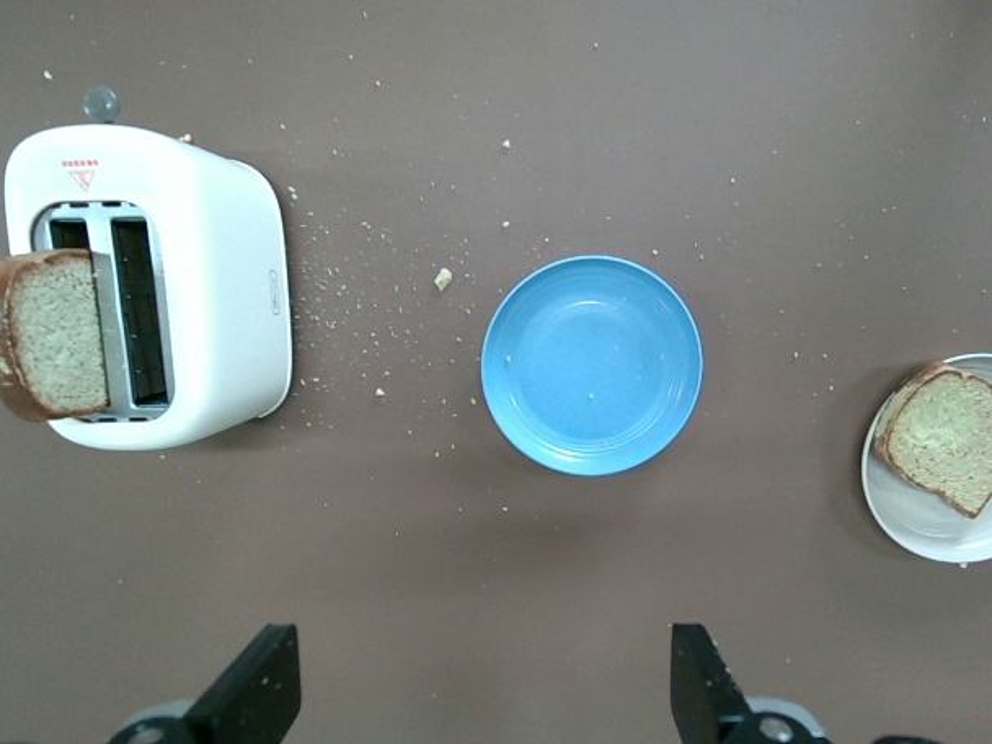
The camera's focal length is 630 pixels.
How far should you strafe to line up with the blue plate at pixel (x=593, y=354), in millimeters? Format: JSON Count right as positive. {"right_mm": 70}
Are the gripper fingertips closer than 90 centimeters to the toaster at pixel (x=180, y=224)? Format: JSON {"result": true}
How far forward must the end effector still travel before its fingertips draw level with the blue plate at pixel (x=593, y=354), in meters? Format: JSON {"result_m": 0.425}
